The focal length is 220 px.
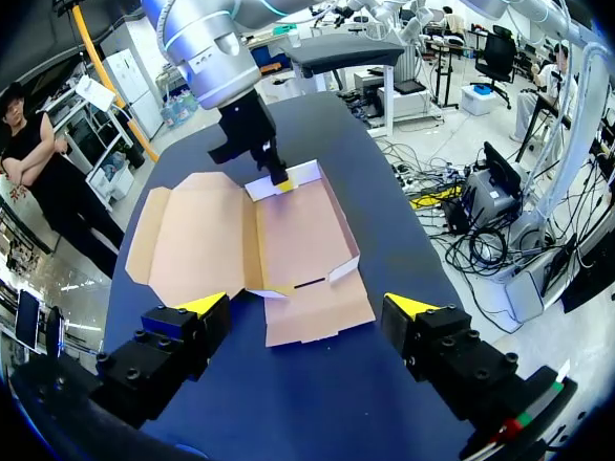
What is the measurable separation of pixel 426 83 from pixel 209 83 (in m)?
2.622

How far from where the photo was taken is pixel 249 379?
23.7 cm

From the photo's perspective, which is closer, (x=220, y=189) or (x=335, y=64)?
(x=220, y=189)

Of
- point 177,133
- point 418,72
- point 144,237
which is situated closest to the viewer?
point 144,237

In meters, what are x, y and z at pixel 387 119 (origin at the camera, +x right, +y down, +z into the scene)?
(0.636, -0.865, 1.508)

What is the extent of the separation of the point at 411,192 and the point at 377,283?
114.4 centimetres

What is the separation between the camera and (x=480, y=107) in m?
1.533

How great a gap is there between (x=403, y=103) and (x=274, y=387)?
6.323 feet

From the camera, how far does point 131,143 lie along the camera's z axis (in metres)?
2.472

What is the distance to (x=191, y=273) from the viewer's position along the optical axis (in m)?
0.254

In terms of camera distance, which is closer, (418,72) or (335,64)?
(335,64)

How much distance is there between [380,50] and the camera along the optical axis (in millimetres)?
968

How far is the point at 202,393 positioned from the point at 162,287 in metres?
0.168

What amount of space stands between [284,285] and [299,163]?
255 mm

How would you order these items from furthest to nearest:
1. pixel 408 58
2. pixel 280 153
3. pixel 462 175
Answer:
pixel 408 58 > pixel 462 175 > pixel 280 153

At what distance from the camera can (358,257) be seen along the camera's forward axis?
0.944 feet

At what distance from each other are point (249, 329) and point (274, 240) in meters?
0.143

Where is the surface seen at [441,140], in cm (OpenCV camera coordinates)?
(111.1, -72.6, 148.1)

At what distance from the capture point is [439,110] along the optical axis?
5.218 ft

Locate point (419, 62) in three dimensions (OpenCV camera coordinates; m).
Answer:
(1.121, -1.652, 1.513)

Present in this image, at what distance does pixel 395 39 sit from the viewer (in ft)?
3.943

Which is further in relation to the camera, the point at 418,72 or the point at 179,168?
the point at 418,72

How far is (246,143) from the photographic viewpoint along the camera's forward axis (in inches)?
11.56
